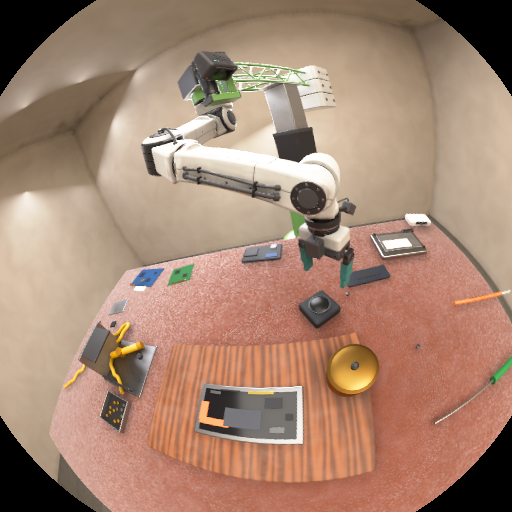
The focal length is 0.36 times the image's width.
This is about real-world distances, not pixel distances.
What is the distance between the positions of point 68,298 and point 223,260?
85.46 inches

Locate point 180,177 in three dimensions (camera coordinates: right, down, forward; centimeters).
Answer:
(-12.7, -13.2, 26.8)

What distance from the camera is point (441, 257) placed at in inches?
17.43

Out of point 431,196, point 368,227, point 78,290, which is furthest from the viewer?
point 431,196

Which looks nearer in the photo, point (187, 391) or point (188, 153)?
point (188, 153)

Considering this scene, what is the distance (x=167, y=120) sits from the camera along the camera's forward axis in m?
1.372

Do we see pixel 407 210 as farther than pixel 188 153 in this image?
Yes

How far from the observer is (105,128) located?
131.3cm

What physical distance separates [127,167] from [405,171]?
3.366m

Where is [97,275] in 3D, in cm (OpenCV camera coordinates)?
(-213.9, 26.3, 178.8)

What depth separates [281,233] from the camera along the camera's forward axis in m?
2.162

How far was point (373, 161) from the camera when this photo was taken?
58.48 inches

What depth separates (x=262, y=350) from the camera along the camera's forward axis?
42.5cm

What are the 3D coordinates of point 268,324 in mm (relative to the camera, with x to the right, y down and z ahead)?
(36, 198, 500)

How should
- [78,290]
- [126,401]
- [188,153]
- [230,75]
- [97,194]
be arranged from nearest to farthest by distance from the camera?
[188,153] < [230,75] < [126,401] < [78,290] < [97,194]

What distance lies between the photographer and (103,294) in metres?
1.832

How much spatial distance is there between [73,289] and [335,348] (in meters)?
2.609

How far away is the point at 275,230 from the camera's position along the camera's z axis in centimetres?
214.3

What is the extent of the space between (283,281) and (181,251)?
217.4cm

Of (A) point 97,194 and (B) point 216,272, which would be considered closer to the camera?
(B) point 216,272

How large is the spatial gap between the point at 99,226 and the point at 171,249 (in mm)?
1192

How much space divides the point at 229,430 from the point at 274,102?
1.237 meters

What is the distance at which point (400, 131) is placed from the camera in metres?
1.192
